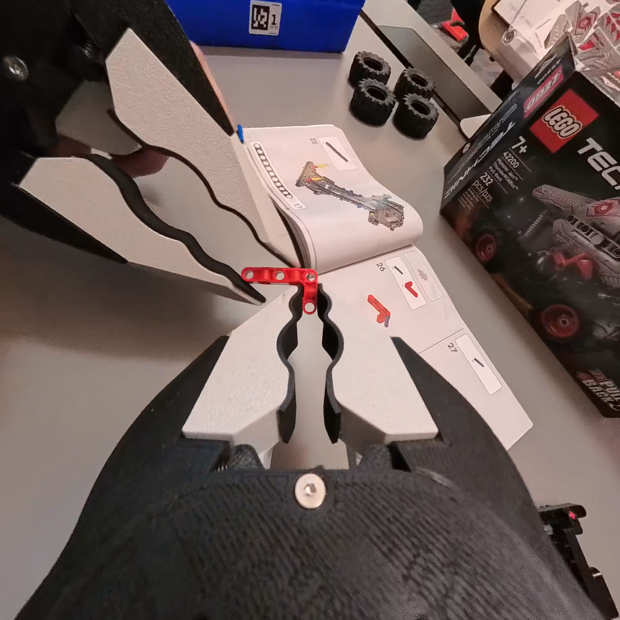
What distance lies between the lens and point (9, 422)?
14.3 centimetres

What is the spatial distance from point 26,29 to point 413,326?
0.26 m

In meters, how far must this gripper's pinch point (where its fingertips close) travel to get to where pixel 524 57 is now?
0.37

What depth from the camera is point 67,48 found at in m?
0.08

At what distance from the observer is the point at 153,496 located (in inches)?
2.05

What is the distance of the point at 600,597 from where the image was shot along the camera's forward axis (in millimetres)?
162

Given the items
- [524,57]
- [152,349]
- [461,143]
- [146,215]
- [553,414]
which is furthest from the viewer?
[461,143]

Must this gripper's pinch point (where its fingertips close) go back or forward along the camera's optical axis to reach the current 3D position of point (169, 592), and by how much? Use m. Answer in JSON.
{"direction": "back", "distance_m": 0.114}

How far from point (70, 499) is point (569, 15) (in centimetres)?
56.7

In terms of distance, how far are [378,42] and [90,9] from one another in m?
0.54

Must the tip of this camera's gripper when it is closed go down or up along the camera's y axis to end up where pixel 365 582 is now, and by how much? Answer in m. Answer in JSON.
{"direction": "down", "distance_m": 0.056}

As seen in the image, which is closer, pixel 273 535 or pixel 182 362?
pixel 273 535

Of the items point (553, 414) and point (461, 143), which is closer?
point (553, 414)

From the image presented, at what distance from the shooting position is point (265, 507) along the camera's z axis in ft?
0.15

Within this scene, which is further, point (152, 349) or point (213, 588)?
point (152, 349)

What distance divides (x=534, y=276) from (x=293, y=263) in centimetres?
25.3

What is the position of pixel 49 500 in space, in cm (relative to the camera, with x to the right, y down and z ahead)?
(-13.5, 9.9, 13.5)

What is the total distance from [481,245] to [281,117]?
0.27 meters

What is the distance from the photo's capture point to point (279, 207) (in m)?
0.23

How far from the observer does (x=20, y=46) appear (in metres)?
0.08

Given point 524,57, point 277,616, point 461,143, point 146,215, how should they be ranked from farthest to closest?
1. point 461,143
2. point 524,57
3. point 146,215
4. point 277,616

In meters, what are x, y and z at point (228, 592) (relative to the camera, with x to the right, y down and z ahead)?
(-0.012, 0.042, 0.039)

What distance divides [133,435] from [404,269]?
0.24m

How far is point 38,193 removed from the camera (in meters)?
0.10

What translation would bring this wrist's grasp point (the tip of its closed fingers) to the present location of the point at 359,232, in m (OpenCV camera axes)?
(0.043, -0.054, 0.075)

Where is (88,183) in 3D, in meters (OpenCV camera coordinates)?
(-0.084, -0.048, 0.099)

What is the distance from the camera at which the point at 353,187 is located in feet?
0.90
